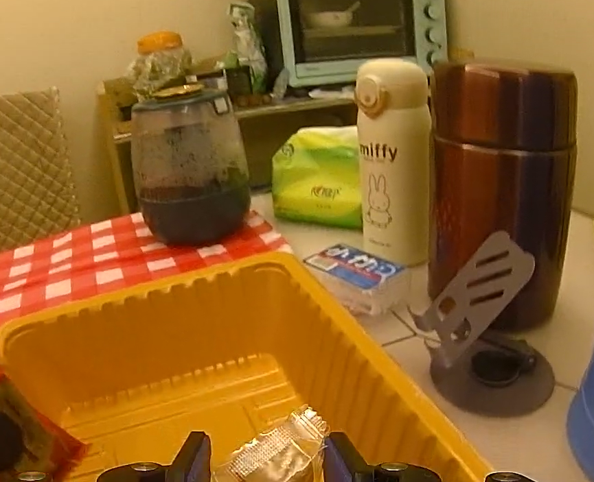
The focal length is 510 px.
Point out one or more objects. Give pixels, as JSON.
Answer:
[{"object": "red packet", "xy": [49, 430]}, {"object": "clear-wrapped snack", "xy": [272, 468]}]

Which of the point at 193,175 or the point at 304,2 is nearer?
the point at 193,175

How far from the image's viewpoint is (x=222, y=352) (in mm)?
351

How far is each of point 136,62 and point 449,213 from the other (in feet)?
3.422

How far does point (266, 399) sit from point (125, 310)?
0.111 m

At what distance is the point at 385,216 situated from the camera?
0.456 meters

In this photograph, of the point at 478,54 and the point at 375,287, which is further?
the point at 478,54

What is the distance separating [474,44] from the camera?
1190 mm

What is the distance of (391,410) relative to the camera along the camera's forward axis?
22.4 centimetres

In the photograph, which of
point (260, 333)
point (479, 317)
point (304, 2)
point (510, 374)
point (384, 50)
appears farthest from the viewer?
point (384, 50)

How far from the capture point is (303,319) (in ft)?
1.029

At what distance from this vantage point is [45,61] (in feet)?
3.961

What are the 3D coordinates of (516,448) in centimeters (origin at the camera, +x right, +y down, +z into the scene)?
(13.0, 11.6, 26.3)

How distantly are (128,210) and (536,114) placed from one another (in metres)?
0.910

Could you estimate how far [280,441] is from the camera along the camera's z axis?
0.431ft

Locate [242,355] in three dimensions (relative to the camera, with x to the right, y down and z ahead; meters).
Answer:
(-0.038, 0.081, 0.356)

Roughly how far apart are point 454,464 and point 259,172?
1.309 metres

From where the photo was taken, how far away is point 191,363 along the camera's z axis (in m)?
0.344
